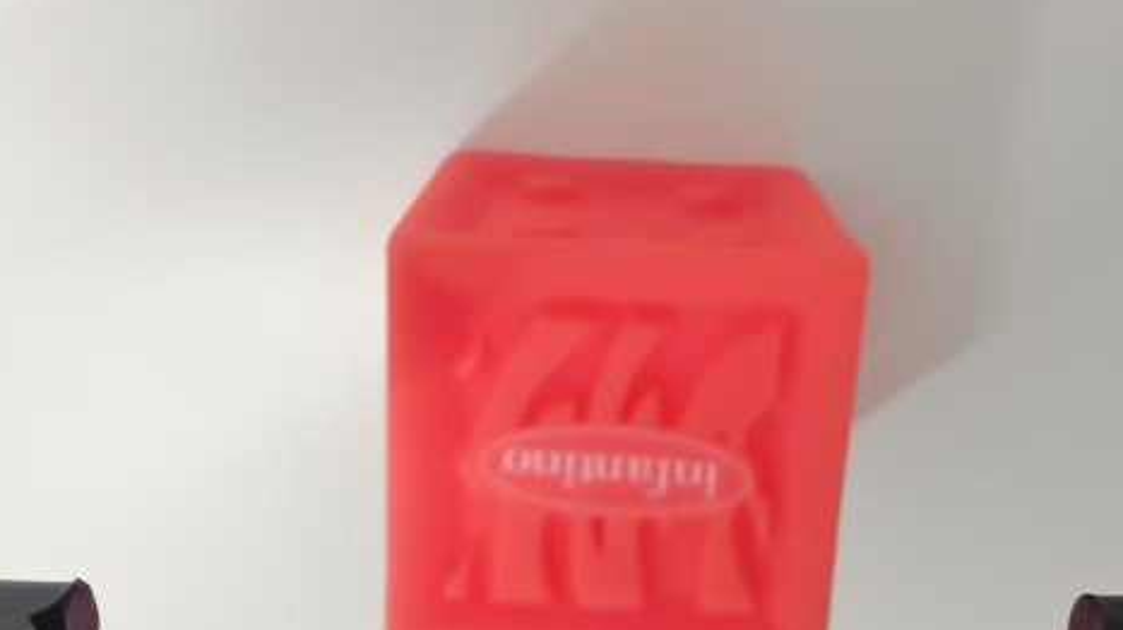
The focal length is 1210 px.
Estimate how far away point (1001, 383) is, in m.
0.19
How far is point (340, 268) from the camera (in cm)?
18.5
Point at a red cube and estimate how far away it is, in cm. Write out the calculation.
Pixel: (628, 337)
Opposite edges: (389, 398), (850, 422)
Apparent size = √((850 - 389)² + (422 - 398)²) = 462 px
Real size ≈ 5.3 cm
Distance from the camera = focal length · real size / apparent size = 1210 · 5.3 / 462 = 13.9 cm
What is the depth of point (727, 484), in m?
0.14
